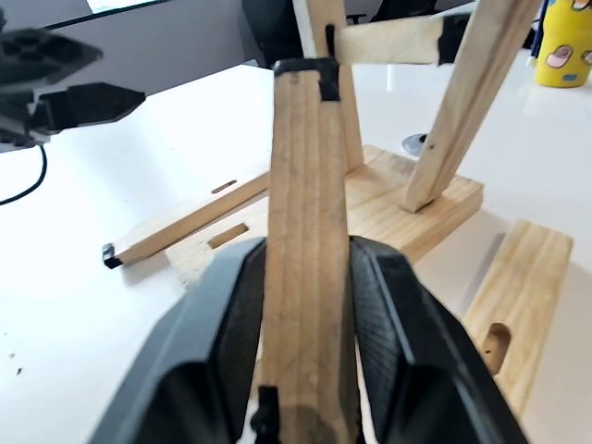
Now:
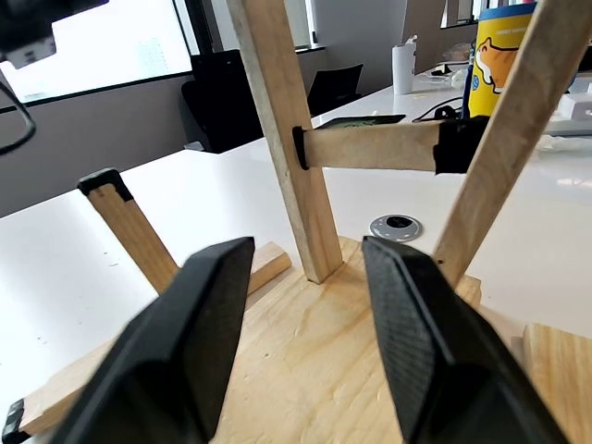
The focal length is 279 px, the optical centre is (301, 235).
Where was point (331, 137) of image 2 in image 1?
[356, 33]
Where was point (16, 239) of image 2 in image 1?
[101, 138]
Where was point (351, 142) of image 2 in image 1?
[373, 37]
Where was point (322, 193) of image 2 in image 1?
[349, 95]
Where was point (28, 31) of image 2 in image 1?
out of view
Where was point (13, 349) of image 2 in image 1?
[108, 211]
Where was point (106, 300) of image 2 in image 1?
[173, 185]
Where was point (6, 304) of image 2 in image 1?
[100, 183]
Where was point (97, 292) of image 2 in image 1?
[166, 179]
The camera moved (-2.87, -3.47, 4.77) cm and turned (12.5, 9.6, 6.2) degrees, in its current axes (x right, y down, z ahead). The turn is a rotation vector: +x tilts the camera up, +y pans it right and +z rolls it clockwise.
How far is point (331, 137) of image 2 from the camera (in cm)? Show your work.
Match in image 1: (356, 33)
Lens distortion: small
Corrected for the turn = (356, 33) rotated by (-12.5, -9.6, -6.2) degrees = (289, 114)
Shift in x = 289 - 331 = -42 px
Pixels from centre = 289 - 301 = -12 px
Depth = (focal length × move right - pixels from centre × move ahead) / shift = (279 × (-2.87) - (-12) × 4.77) / (-42) = (-800.73 - (-57.24)) / (-42) = -743.49 / (-42) = 17.7 cm
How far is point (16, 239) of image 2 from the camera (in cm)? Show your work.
Match in image 1: (101, 138)
Lens distortion: small
Corrected for the turn = (101, 138) rotated by (-12.5, -9.6, -6.2) degrees = (24, 220)
Shift in y = 220 - 239 = -19 px
Pixels from centre = 220 - 235 = -15 px
Depth = (focal length × move down - pixels from centre × move ahead) / shift = (279 × (-3.47) - (-15) × 4.77) / (-19) = (-968.13 - (-71.55)) / (-19) = -896.58 / (-19) = 47.2 cm
